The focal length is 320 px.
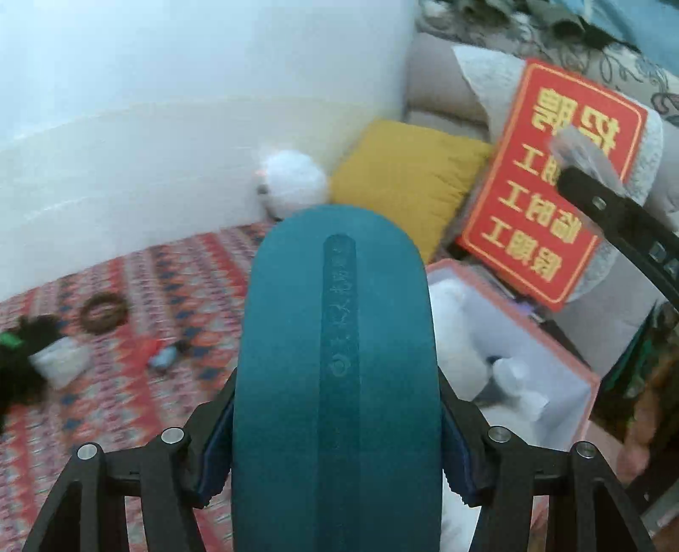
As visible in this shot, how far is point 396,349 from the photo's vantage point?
0.083 m

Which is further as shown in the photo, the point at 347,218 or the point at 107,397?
the point at 107,397

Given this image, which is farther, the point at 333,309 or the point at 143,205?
the point at 143,205

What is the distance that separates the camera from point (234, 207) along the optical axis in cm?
73.2

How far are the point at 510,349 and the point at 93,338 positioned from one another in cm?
62.9

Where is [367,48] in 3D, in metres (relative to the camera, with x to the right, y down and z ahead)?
(0.069, -0.657, 0.705)

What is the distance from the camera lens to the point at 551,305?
0.598 metres

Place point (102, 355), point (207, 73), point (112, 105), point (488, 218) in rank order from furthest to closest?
point (488, 218)
point (207, 73)
point (112, 105)
point (102, 355)

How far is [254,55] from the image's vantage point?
55.2 cm

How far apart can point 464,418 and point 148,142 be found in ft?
2.288

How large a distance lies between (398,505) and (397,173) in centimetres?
76.8

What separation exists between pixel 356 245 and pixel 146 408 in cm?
36.4

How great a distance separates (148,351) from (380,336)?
41.9 centimetres

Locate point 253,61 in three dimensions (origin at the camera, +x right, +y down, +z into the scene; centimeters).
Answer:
(-19.7, -49.6, 56.1)

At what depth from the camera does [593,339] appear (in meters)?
0.579

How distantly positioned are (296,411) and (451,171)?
0.742 metres

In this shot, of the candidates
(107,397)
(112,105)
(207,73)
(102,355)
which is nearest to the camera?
(107,397)

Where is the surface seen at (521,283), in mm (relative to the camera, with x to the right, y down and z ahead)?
(408, -4, 645)

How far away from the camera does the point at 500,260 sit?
26.64 inches

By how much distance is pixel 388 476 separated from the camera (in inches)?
2.57

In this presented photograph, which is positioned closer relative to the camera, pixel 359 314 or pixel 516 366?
pixel 359 314

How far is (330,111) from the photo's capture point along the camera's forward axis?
75.9 centimetres

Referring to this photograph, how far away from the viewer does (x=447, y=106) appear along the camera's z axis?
754 mm
